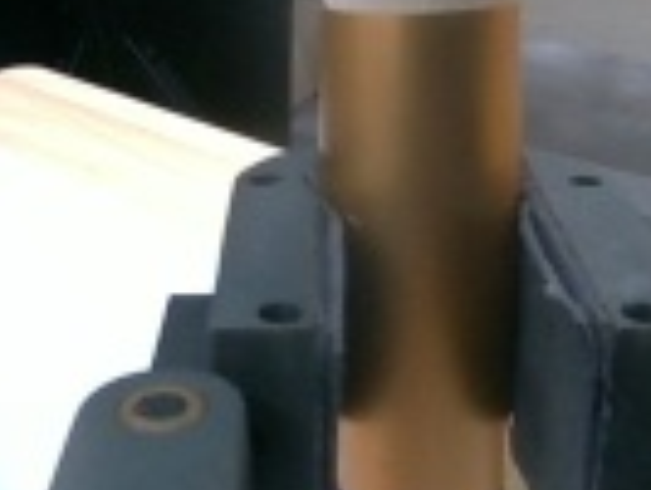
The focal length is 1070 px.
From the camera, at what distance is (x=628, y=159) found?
1.712 meters

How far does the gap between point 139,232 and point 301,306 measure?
0.357 meters

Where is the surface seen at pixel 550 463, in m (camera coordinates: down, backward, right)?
(0.017, -0.086, 0.018)

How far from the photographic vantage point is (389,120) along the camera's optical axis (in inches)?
3.35

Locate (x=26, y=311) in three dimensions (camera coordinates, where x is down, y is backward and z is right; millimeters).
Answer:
(24, -388, -108)

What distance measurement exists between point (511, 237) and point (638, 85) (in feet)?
6.298

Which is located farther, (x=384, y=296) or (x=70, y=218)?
(x=70, y=218)

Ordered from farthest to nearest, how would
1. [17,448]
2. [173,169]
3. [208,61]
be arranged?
[208,61]
[173,169]
[17,448]

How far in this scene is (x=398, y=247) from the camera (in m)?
0.090

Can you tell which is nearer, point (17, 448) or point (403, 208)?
point (403, 208)

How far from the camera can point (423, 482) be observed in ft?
0.306

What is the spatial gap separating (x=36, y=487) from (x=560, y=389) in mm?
261

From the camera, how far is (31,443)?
331 mm

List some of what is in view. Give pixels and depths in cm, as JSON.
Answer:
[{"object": "makeup brush", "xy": [423, 31], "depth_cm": 8.0}]

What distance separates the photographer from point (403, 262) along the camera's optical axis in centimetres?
9.0

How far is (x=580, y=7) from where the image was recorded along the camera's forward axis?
58.59 inches

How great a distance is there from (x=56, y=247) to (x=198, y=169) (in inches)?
4.03

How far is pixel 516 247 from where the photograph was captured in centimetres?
9.4
